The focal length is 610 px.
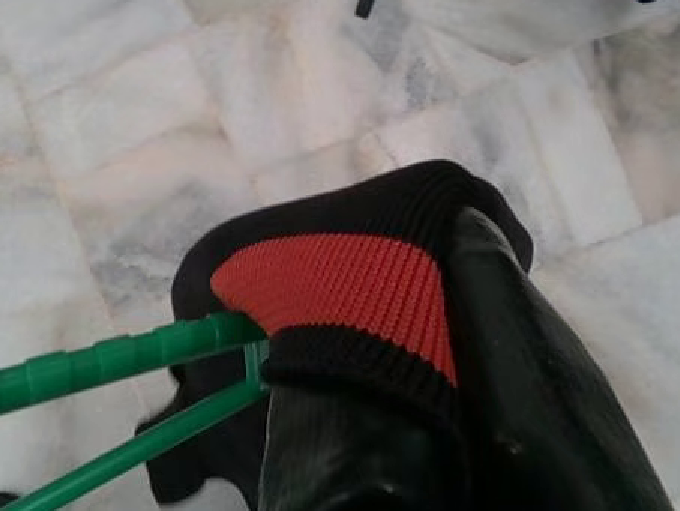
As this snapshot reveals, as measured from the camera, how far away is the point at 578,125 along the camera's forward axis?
906 millimetres

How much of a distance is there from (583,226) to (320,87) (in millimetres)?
419

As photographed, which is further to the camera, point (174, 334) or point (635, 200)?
point (635, 200)

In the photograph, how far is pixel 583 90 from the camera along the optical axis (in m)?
0.92

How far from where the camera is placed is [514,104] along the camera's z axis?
904mm

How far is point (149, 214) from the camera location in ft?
2.63

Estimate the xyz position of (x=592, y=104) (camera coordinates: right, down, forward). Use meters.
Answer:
(0.378, -0.227, 0.919)

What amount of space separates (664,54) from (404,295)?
107.6 cm

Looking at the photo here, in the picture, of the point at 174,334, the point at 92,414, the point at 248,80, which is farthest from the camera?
the point at 248,80

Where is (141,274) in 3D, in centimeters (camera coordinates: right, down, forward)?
(-25.7, 2.4, 78.0)

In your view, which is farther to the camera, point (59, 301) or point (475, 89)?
point (475, 89)

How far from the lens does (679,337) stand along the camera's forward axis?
831 millimetres

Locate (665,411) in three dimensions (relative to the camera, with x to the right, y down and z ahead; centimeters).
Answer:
(41.1, 19.5, 80.4)

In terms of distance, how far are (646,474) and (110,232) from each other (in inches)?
31.37

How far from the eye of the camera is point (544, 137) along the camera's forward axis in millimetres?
894

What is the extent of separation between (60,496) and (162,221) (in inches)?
26.91

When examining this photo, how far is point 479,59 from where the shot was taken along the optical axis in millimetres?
921

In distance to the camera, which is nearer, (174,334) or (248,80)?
(174,334)

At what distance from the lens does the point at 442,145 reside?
0.87 m

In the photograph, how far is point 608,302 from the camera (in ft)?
2.73

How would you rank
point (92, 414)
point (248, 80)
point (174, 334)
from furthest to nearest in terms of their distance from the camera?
point (248, 80), point (92, 414), point (174, 334)

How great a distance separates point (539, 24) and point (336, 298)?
1.01m
